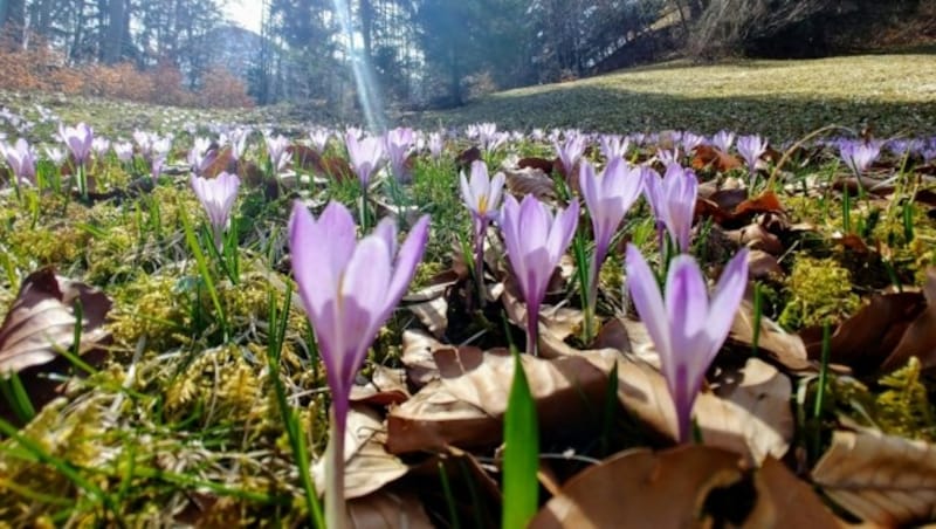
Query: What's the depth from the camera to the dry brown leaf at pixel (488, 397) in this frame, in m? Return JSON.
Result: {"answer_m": 0.261}
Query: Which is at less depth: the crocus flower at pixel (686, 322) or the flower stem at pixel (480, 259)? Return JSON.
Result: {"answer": "crocus flower"}
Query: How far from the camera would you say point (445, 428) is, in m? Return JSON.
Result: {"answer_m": 0.253}
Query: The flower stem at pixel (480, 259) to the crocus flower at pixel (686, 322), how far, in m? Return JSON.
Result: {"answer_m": 0.177}
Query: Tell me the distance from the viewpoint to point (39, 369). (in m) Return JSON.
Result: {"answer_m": 0.284}
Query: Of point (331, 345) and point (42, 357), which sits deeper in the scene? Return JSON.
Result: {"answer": "point (42, 357)"}
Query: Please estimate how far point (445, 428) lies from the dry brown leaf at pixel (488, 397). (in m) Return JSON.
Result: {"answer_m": 0.018}
